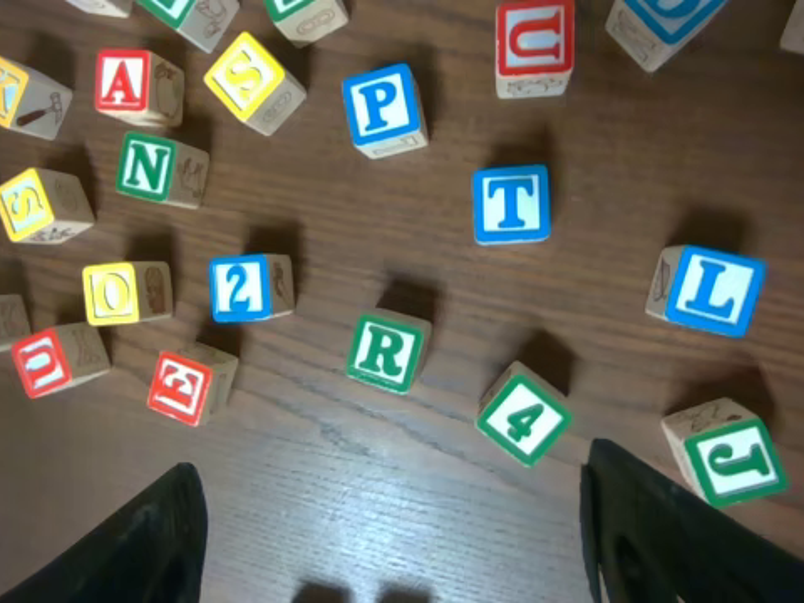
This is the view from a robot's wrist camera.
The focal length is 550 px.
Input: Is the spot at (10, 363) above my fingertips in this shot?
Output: Yes.
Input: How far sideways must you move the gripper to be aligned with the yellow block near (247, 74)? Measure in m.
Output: Roughly 0.061 m left for the yellow block near (247, 74).
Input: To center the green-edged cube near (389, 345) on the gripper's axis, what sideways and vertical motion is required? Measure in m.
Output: To line the gripper up with the green-edged cube near (389, 345) in its own frame, it should move 0.004 m right and 0.046 m down.
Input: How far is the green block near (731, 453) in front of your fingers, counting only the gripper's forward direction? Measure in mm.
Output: Approximately 95 mm.
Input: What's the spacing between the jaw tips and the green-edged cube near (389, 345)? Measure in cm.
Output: About 14.4 cm straight-line.
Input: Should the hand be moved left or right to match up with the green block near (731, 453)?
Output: For the green block near (731, 453), it's right.
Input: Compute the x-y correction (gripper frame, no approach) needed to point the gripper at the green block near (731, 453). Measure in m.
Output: In gripper coordinates, pointing the fingers straight at the green block near (731, 453) calls for a shift of 0.137 m right and 0.071 m down.
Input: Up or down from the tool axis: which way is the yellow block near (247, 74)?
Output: In the gripper's frame, pointing straight at the yellow block near (247, 74) requires the gripper to move up.
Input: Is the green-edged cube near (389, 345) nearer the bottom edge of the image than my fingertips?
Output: No.
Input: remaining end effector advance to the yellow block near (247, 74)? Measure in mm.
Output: About 193 mm, forward only.
